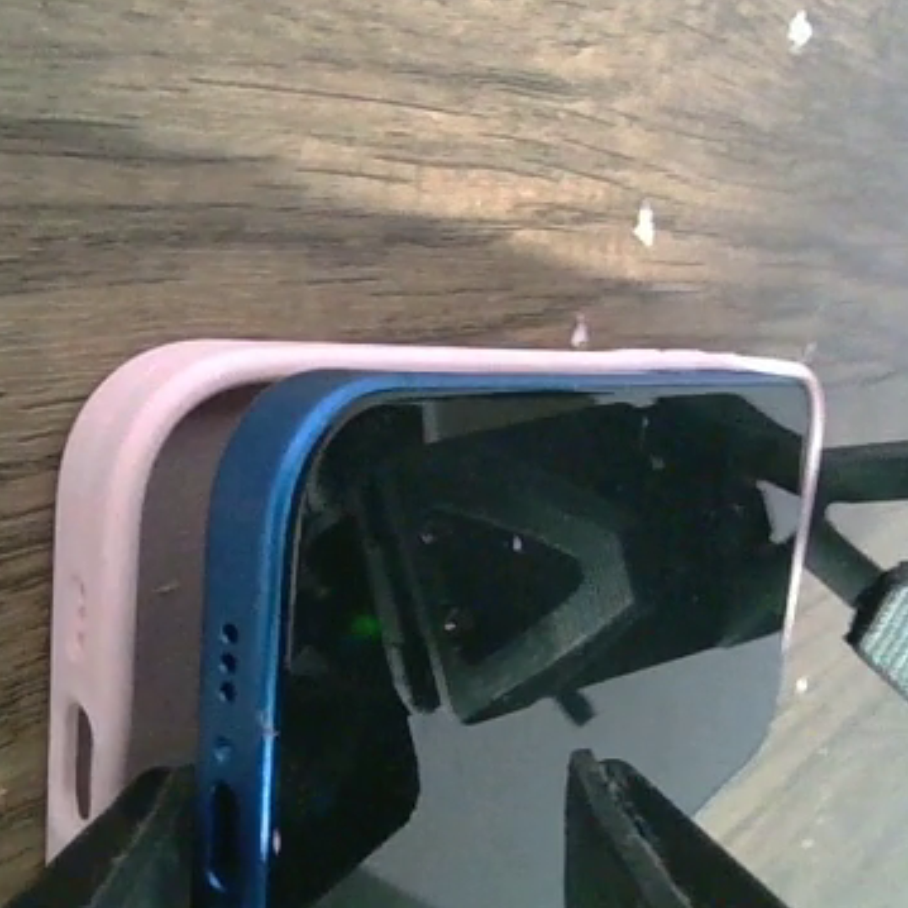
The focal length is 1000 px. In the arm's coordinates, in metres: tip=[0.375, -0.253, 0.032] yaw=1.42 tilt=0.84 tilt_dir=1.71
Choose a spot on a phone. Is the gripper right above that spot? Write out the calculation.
Phone: at (575, 580)
Going straight down, the gripper lands at: (388, 822)
Gap right in the picture: about 0.035 m
Gap up in the picture: about 0.015 m
Picture right, in the arm's axes = (cos(yaw), sin(yaw)) = (cos(1.42), sin(1.42)) = (0.150, 0.989)
Picture up, in the arm's axes = (-sin(yaw), cos(yaw)) = (-0.989, 0.150)
Move = gap right * picture right + gap up * picture up = 0.035 * (0.150, 0.989) + 0.015 * (-0.989, 0.150) = (-0.010, 0.037) m
Goal = tip + move = (0.375, -0.253) + (-0.010, 0.037) = (0.365, -0.216) m
Length of the move = sqrt((-0.010)^2 + 0.037^2) = 0.038 m
Lined up (within 0.02 m)? 0.038 >= 0.02, so no
